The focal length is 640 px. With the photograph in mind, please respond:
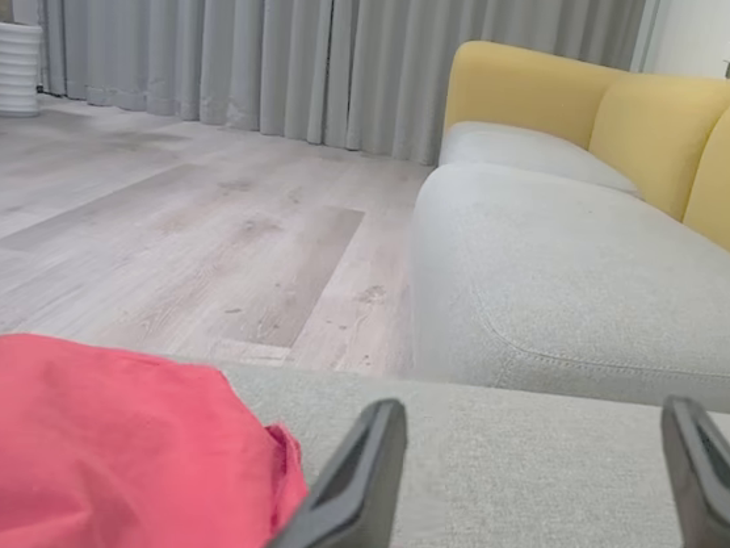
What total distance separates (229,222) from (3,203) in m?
0.55

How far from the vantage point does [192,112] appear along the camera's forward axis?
3.77 meters

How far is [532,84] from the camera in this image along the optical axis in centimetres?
273.2

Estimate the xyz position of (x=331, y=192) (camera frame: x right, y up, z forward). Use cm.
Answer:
(-11.2, 30.5, 263.3)

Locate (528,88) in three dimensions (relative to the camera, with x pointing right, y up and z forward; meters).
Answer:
(0.685, 0.781, 2.742)

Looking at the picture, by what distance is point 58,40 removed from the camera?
3722 mm

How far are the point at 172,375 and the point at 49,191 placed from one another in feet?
6.57

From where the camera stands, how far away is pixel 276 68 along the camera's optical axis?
144.42 inches

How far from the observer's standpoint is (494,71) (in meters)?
2.78

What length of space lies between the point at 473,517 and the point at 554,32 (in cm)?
359.7

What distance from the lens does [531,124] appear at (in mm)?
2765

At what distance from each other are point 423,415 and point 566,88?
2595 mm

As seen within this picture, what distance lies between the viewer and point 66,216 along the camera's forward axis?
190.8 cm

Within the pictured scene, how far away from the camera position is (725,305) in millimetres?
697

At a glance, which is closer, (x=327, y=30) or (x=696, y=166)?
(x=696, y=166)

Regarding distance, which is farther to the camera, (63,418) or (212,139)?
(212,139)

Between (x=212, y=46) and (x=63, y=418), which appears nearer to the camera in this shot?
(x=63, y=418)

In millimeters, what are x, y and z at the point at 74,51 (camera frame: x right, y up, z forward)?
(-1383, 1070, 3735)

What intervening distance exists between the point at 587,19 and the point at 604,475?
3580 mm

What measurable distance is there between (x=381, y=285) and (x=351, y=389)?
1292 mm

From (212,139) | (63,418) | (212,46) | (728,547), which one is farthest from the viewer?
(212,46)

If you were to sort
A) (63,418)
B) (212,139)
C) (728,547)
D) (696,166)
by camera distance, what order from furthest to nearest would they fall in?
(212,139)
(696,166)
(63,418)
(728,547)

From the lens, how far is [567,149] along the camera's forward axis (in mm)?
2293
